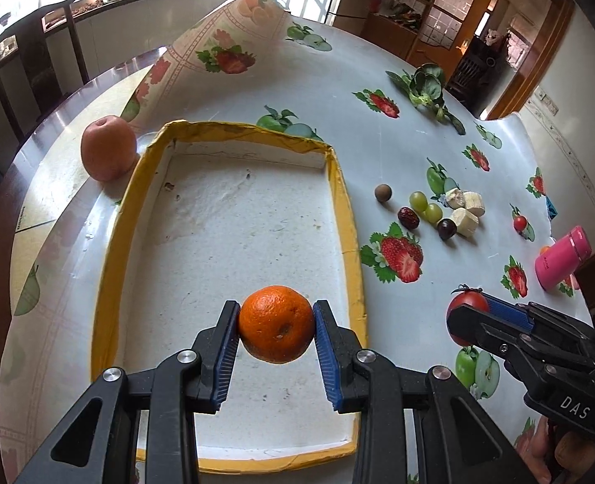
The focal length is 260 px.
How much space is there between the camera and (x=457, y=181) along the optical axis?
364 millimetres

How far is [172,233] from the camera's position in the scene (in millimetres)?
214

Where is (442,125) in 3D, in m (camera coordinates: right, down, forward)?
(0.301, -0.233, 0.424)

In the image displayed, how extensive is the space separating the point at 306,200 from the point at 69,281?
0.257m

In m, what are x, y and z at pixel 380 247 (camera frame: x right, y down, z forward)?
(0.091, 0.006, 0.268)

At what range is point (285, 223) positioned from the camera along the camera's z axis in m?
0.249

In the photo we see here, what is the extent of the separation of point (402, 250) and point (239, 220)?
0.180 metres

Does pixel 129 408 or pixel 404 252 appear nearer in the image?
pixel 129 408

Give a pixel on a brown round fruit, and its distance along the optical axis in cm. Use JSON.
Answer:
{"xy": [383, 193], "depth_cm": 28.8}

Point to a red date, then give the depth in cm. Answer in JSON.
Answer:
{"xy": [408, 217], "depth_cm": 28.2}

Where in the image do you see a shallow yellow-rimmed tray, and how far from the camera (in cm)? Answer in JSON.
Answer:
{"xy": [349, 218], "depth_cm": 22.4}

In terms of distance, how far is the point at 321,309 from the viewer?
4.35 inches

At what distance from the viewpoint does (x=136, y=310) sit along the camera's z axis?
0.173 m

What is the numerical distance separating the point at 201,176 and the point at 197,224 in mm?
59

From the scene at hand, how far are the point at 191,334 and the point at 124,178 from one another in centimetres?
18.6

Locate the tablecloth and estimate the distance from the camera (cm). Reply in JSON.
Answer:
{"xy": [222, 43], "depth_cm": 30.6}

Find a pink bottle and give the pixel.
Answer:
[563, 258]

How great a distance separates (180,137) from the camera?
234mm

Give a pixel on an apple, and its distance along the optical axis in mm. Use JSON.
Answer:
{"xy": [108, 148], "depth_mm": 194}

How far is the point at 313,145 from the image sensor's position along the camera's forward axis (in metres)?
0.270

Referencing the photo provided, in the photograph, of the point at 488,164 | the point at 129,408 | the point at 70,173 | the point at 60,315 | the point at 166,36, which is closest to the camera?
the point at 129,408

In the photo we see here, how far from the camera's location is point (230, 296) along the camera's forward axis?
0.664ft

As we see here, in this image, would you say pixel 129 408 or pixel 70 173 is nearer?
pixel 129 408
